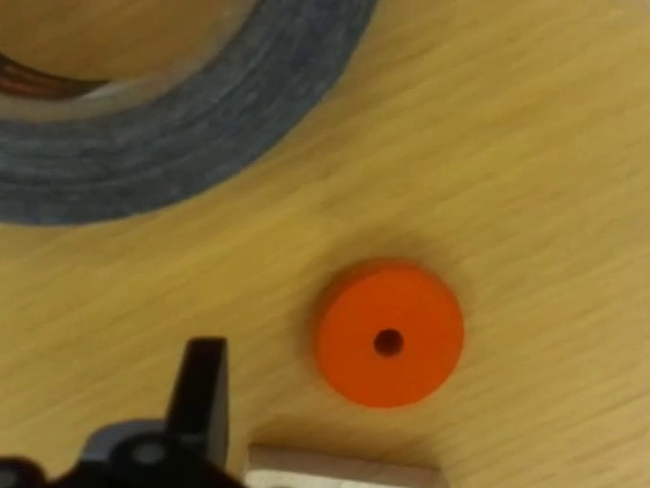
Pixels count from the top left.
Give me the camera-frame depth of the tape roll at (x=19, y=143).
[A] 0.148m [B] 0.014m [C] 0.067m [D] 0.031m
A
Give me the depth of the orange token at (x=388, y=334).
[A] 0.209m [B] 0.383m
A
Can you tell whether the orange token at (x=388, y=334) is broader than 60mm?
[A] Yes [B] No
B
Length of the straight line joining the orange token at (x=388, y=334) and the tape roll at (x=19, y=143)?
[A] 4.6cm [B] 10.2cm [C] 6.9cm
B
